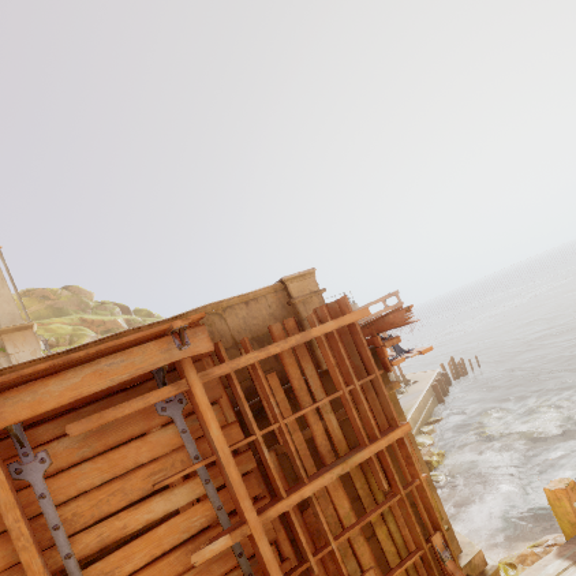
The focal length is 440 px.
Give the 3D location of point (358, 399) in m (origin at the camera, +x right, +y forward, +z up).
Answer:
(1.05, 6.22, -1.67)

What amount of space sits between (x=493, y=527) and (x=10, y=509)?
12.7 m

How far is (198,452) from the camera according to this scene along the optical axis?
5206 mm

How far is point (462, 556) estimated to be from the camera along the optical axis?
6279 mm

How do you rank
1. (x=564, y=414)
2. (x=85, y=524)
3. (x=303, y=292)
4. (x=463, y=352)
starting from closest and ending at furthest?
(x=85, y=524) < (x=303, y=292) < (x=564, y=414) < (x=463, y=352)

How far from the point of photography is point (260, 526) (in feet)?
16.1

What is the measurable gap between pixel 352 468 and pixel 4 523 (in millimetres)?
4067

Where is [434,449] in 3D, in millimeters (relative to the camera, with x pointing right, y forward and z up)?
(7000, 19370, -7744)

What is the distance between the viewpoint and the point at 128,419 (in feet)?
16.6

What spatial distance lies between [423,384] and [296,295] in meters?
24.9

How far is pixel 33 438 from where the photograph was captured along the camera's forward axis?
4679mm

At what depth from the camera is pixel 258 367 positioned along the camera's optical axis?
5.68 meters

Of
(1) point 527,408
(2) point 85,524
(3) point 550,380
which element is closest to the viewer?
(2) point 85,524

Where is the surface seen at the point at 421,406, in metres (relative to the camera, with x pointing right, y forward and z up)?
(7.79, 24.11, -6.95)

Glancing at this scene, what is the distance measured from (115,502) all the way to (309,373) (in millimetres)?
2863

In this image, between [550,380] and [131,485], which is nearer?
[131,485]

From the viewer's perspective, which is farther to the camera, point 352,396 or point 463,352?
point 463,352

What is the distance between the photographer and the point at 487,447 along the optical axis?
17799mm

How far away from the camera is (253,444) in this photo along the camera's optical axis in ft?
18.6

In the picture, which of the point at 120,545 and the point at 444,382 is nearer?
the point at 120,545

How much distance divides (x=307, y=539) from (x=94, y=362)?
346 centimetres

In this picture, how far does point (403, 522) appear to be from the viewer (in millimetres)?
6029

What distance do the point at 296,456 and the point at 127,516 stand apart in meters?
2.05
